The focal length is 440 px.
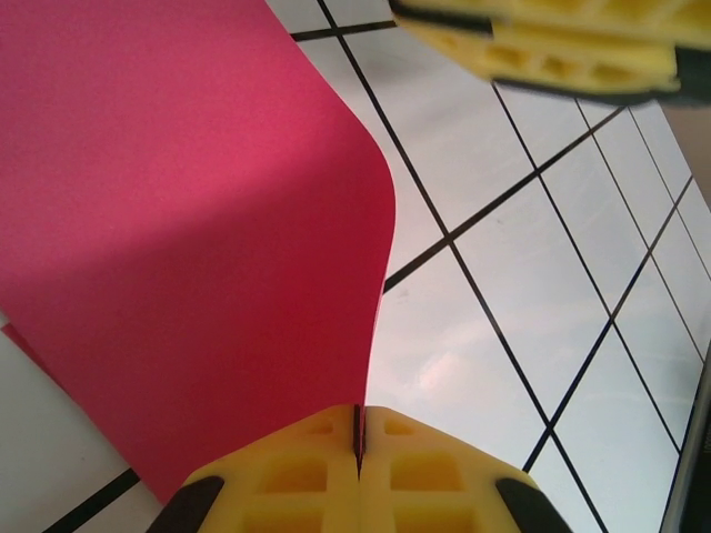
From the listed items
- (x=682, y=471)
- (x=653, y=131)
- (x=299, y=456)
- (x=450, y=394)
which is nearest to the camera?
(x=299, y=456)

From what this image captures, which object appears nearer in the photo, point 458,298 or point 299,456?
point 299,456

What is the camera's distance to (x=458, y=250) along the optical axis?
196 millimetres

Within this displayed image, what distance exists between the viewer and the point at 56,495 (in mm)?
95

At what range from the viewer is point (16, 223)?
100mm

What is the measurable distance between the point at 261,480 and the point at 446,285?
5.19 inches

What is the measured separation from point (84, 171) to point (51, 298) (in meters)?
0.033

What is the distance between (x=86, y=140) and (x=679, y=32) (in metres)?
0.131

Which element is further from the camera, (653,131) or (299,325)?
(653,131)

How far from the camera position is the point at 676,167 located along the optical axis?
42.0 centimetres

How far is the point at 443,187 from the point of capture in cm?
20.1

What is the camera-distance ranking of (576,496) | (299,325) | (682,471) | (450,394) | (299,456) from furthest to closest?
(682,471) > (576,496) > (450,394) > (299,325) > (299,456)

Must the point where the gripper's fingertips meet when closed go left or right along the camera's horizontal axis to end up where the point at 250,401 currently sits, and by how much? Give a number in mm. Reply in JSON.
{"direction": "left", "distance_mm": 30}

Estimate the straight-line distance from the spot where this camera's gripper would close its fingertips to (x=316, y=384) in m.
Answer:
0.042

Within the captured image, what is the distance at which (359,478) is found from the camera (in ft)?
0.211

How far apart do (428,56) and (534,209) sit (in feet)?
0.329

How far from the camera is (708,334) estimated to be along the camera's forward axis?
1.178 ft

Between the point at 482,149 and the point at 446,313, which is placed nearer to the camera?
the point at 446,313

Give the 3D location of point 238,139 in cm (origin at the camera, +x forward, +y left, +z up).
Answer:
(14.0, 3.7, 4.1)

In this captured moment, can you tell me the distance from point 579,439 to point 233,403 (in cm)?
17.9

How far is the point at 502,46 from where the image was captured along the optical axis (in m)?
0.095

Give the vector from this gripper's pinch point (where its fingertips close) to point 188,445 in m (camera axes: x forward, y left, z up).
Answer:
(0.016, 0.043, -0.010)

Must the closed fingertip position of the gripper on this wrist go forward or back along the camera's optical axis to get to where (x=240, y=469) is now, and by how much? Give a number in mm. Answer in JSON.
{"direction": "back", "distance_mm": 27}

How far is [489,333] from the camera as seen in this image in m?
0.194

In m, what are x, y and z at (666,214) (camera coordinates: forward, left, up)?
(0.370, -0.266, 0.046)

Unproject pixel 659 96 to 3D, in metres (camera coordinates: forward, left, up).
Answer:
(0.102, -0.072, 0.041)
